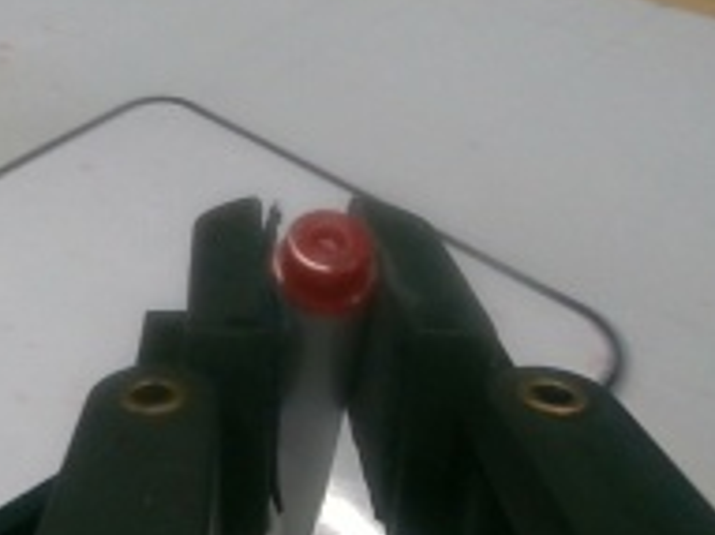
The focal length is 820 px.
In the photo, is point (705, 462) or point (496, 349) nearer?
point (496, 349)

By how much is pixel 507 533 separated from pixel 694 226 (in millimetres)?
230

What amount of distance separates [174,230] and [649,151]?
0.173m

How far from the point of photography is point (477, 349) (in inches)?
3.12

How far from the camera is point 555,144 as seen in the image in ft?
1.016

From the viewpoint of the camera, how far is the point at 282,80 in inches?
13.33

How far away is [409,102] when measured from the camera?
0.328m

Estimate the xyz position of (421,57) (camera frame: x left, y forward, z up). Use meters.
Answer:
(-0.026, 0.355, 0.090)

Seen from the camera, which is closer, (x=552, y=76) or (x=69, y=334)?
(x=69, y=334)

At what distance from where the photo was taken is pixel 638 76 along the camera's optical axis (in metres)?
0.346

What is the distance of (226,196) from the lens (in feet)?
0.901

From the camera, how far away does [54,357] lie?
21.8cm

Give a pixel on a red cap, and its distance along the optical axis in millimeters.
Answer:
(320, 260), 88 millimeters

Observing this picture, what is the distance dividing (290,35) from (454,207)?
0.446 ft

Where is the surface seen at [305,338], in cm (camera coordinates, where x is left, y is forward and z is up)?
(0.6, 9.0, -0.8)

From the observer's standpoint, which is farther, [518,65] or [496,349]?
[518,65]

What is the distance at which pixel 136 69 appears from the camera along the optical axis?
0.342 meters

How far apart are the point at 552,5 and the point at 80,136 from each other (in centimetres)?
22.8
